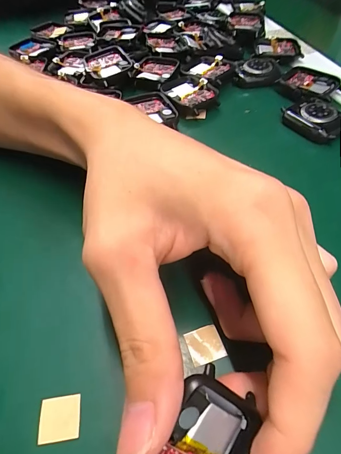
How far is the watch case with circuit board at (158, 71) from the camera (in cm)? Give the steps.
Opposite edges: (134, 65), (176, 71)
Real span ≈ 3.9 cm
Apparent span = √((176 − 134)² + (71 − 65)²) = 42 px
Focal length ≈ 310 px
Distance = focal length × real span / apparent span = 310 × 3.9 / 42 = 28.8 cm
